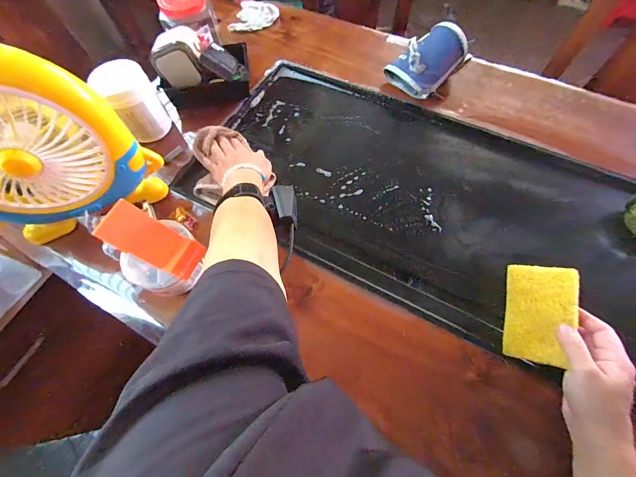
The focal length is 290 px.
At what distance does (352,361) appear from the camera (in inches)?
16.54

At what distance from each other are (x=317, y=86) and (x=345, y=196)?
0.973 ft

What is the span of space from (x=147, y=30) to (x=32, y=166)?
1.055m

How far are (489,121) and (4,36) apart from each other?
51.49 inches

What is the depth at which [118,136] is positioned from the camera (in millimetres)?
414

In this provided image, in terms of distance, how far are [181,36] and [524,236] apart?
0.802 m

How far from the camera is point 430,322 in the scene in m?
0.416

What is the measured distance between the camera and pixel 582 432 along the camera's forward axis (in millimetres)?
325

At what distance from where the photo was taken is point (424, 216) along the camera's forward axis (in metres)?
0.502

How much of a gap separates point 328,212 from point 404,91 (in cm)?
32.9

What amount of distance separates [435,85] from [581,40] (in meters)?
0.978

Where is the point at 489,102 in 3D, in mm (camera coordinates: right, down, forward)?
(352, -278, 594)

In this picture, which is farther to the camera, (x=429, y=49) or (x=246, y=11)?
(x=246, y=11)

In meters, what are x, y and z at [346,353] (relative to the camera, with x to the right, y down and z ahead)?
(0.042, 0.168, 0.424)

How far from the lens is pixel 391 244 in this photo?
0.488m

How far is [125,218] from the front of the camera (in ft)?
1.190

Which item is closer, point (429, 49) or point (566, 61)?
point (429, 49)

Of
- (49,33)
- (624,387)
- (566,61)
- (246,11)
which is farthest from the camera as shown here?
(566,61)

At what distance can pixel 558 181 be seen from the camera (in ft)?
1.730

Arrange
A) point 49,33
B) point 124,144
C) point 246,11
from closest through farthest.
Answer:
point 124,144
point 246,11
point 49,33

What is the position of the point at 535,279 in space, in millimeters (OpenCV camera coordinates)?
(296, 56, 395)

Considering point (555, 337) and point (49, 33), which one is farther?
point (49, 33)

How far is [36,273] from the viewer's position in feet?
1.786
